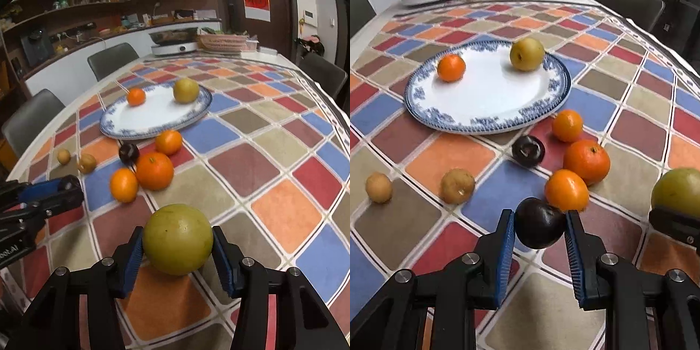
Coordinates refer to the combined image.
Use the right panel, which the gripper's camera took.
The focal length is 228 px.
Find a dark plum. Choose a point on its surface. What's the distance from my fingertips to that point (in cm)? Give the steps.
Where the fingertips would meet: pixel (539, 218), depth ≈ 13.1 cm
Dark plum: pixel (540, 228), depth ≈ 10.9 cm
Ahead = object depth - fingertip depth = 10.9 - 13.1 = -2.2 cm
Right of the fingertips ≈ 0.1 cm
Down from the fingertips ≈ -0.1 cm
Straight-line distance = sqrt(ahead^2 + right^2 + down^2) = sqrt((-2.2)^2 + 0.1^2 + (-0.1)^2) = 2.2 cm
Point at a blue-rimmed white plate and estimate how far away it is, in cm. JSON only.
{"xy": [423, 115], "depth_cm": 22.2}
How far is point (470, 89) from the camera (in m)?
0.27
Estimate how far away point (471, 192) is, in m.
0.17
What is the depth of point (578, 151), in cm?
18.6
